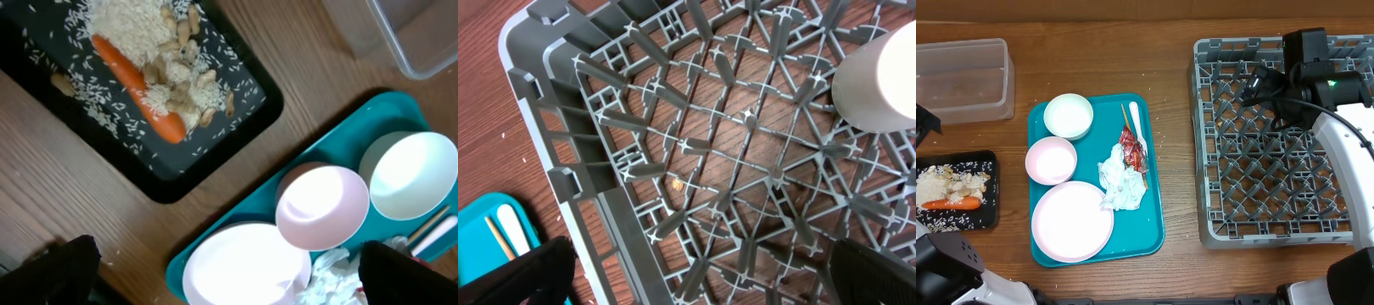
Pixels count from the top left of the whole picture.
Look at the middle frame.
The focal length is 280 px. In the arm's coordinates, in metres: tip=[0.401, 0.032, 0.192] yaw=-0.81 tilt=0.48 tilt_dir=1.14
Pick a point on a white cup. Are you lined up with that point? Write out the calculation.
White cup: at (913, 72)
Where the gripper would land: (738, 189)
Error right in the image: about 0.107 m
Error up in the image: about 0.082 m
Image right, in the arm's axes = (cos(yaw), sin(yaw)) = (cos(-0.81), sin(-0.81)) = (0.689, -0.724)
Image up, in the arm's axes = (-sin(yaw), cos(yaw)) = (0.724, 0.689)
Move = error right * image right + error up * image up = 0.107 * (0.689, -0.724) + 0.082 * (0.724, 0.689) = (0.133, -0.021) m
New position = tip + move = (0.401, 0.032) + (0.133, -0.021) = (0.534, 0.011) m
Length of the move = sqrt(0.133^2 + (-0.021)^2) = 0.135 m
Lined up (within 0.02 m)? 0.135 >= 0.02, so no
